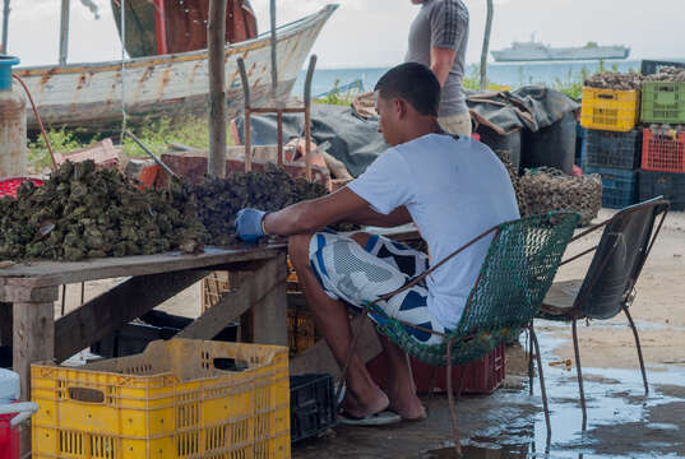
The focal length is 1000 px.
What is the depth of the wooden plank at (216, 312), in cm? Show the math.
Edges: (251, 272), (192, 339)
Physical size ≈ 35.8 cm
Size in the image = √((251 - 192)² + (339 - 272)²) = 89 px
Depth = focal length · physical size / size in the image = 1000 · 35.8 / 89 = 402.2 cm
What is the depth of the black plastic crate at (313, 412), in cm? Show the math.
Edges: (313, 373), (313, 438)
Physical size ≈ 25.0 cm
Size in the image = 438 - 373 = 65 px
Depth = focal length · physical size / size in the image = 1000 · 25.0 / 65 = 384.6 cm
